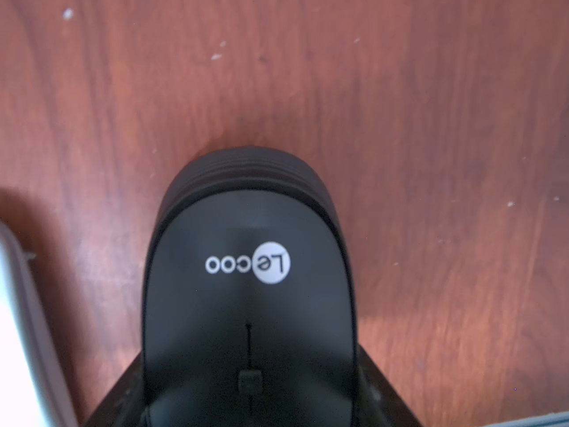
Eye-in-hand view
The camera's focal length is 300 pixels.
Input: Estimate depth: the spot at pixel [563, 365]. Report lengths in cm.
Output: approx. 16.0 centimeters
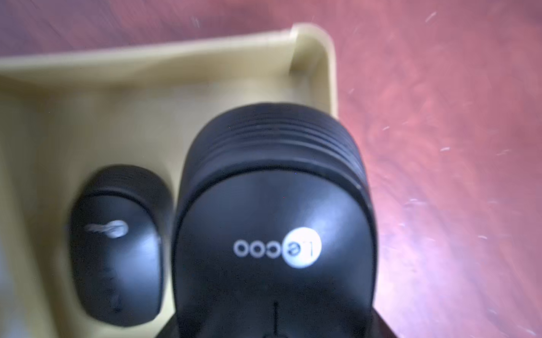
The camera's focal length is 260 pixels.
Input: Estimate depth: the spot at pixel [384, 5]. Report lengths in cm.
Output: approx. 16.9 centimeters
